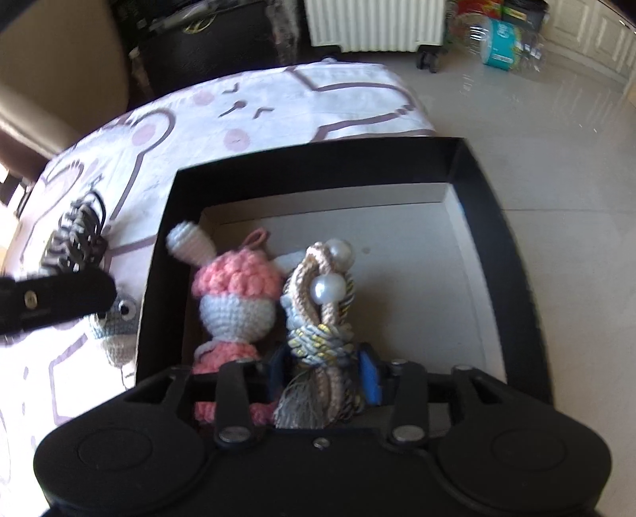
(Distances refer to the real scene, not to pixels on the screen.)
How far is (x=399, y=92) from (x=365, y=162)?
200 millimetres

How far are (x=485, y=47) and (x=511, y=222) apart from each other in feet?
2.112

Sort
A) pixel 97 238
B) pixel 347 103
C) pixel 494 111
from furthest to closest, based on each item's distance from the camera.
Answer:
pixel 494 111 → pixel 347 103 → pixel 97 238

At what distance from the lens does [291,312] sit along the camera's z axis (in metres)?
0.132

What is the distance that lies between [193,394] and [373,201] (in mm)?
187

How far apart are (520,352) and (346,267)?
10.2cm

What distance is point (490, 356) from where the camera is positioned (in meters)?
0.163

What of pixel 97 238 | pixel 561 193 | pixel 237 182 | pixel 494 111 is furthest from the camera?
pixel 494 111

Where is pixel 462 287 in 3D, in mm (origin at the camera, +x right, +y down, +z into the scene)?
(97, 7, 193)

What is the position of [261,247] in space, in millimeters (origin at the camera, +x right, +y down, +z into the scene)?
(-48, -22, 220)

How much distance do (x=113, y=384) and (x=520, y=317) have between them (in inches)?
11.25

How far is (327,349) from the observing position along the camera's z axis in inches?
4.89

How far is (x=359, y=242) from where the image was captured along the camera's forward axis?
0.216 meters

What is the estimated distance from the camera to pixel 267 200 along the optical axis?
0.701ft

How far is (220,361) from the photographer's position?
14.4 centimetres

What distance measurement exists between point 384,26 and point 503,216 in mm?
703

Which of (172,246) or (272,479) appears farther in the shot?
(172,246)

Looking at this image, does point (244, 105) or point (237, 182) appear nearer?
point (237, 182)

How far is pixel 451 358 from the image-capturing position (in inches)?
6.85

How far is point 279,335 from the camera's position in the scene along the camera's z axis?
171mm

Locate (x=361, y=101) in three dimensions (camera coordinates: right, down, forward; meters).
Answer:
(0.042, -0.204, 0.299)

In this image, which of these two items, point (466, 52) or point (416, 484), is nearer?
point (416, 484)

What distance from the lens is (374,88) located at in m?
0.310
